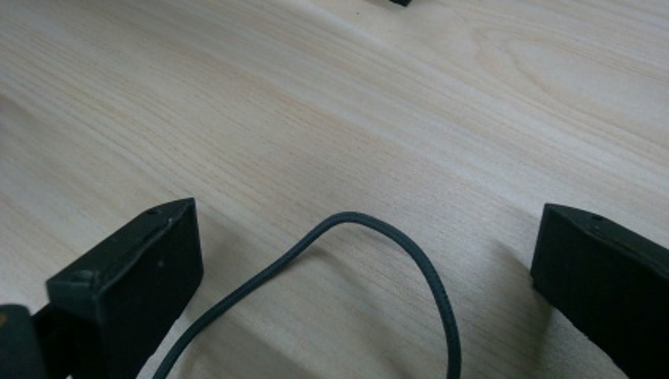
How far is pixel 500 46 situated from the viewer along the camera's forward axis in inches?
5.59

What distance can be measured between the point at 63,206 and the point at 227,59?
0.255 feet

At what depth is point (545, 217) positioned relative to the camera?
8.1 cm

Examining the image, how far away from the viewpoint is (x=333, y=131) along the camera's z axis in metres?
0.122

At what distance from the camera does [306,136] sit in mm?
121

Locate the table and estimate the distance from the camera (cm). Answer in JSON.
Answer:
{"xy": [316, 119], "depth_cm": 12.5}

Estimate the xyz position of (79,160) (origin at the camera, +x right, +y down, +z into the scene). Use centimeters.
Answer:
(-8.6, -1.0, 11.6)

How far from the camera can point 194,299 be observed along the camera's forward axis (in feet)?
0.316

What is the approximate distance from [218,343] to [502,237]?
8.8cm

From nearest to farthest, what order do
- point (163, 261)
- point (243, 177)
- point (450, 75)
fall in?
point (163, 261), point (243, 177), point (450, 75)

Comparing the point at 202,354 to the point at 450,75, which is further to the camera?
the point at 450,75

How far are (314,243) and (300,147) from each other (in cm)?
3.5

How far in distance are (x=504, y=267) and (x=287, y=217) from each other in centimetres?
6.7

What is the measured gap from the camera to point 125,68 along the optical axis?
13.5 cm

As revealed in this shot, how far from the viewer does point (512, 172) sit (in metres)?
0.115

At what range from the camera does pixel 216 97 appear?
12.8 centimetres

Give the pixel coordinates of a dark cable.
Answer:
[415,253]

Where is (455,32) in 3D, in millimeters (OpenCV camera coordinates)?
(52, -67, 146)

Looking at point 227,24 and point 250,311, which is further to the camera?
point 227,24
